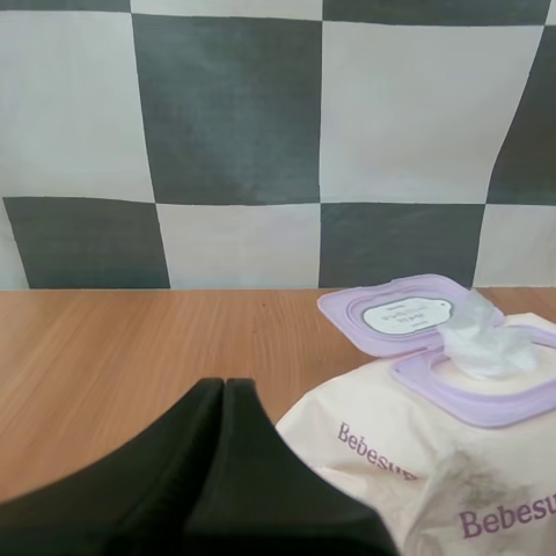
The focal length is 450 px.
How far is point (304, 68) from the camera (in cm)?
36.1
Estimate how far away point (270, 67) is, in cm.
36.3
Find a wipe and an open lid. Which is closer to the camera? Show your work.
Wipe: at (485, 345), depth ≈ 22.1 cm
Open lid: at (396, 314), depth ≈ 28.2 cm
Compare the depths: 22.1 < 28.2
Closer to the camera: wipe
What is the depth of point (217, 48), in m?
0.358
